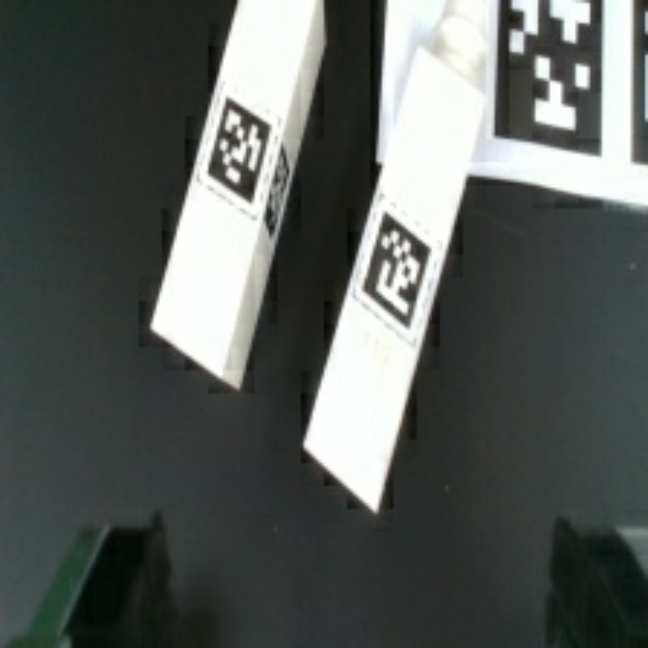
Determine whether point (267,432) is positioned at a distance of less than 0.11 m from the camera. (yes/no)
no
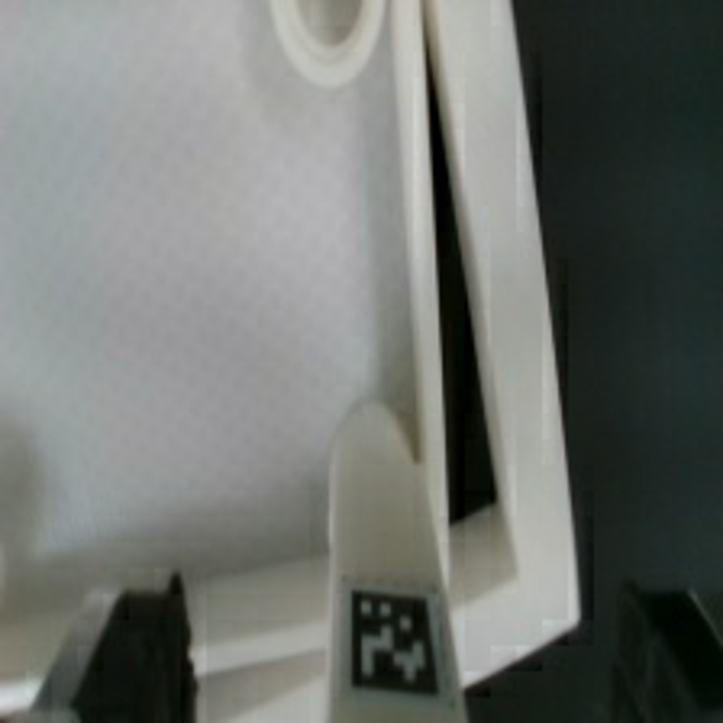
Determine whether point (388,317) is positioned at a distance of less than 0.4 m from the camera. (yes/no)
yes
